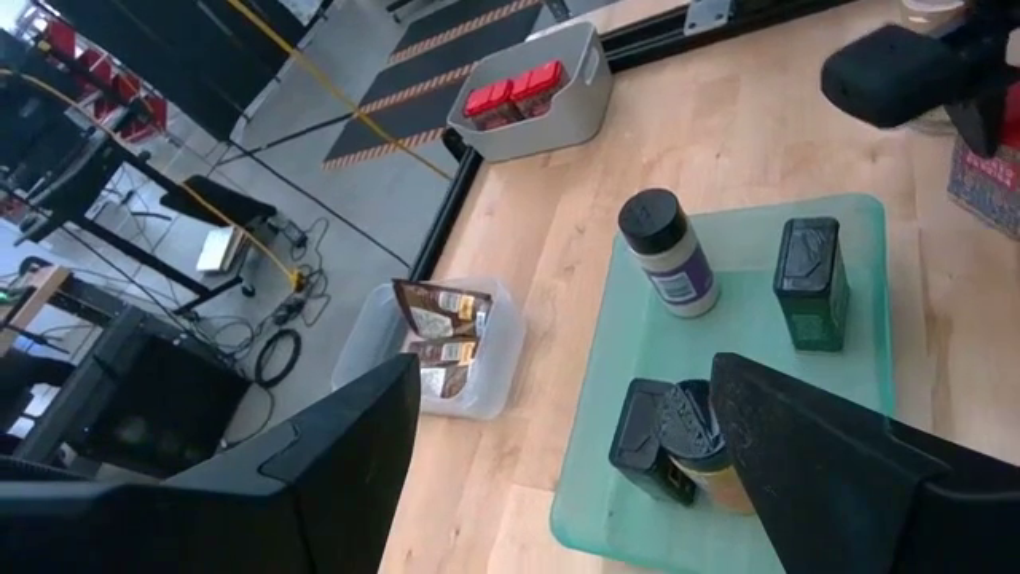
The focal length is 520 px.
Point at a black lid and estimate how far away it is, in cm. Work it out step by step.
Pixel: (654, 222)
Edge pixels: (624, 235), (679, 207)
Span in the image = sqrt((679 - 624)**2 + (235 - 207)**2) = 62 px
Physical span ~ 4.1 cm
Distance = focal length * physical span / span in the image = 520 * 4.1 / 62 = 34.4 cm
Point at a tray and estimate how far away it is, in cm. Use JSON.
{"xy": [646, 533], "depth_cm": 35.5}
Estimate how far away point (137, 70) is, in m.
4.345
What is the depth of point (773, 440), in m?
0.083
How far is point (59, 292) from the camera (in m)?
2.166
